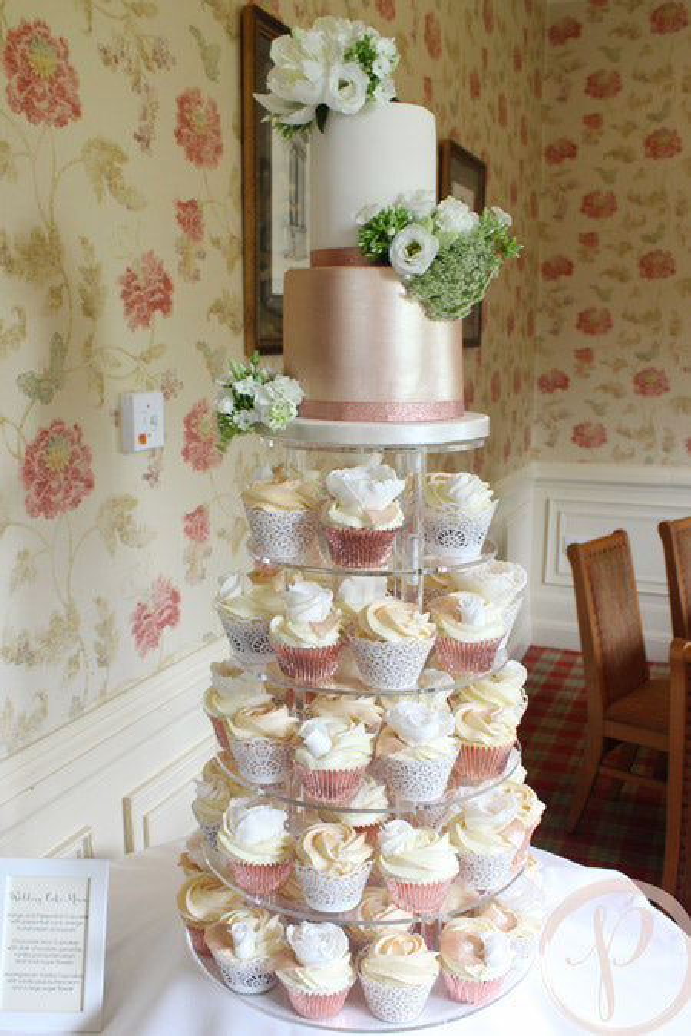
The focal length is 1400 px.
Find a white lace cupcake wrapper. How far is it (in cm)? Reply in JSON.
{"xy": [390, 662], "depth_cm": 117.7}
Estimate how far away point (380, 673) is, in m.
1.186
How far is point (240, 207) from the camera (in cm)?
173.7
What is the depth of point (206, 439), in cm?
170.5
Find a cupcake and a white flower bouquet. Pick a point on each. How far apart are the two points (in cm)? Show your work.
Cupcake: at (363, 514), depth: about 116.7 cm
White flower bouquet: at (438, 249), depth: about 116.2 cm
Offset in the image plane: about 22.9 cm
Depth offset = 116.7 - 116.2 = 0.5 cm
Straight-line distance = sqrt(offset in the image plane^2 + depth offset^2) = sqrt(22.9^2 + 0.5^2) = 22.9 cm
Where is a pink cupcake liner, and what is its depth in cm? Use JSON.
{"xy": [418, 895], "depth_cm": 118.4}
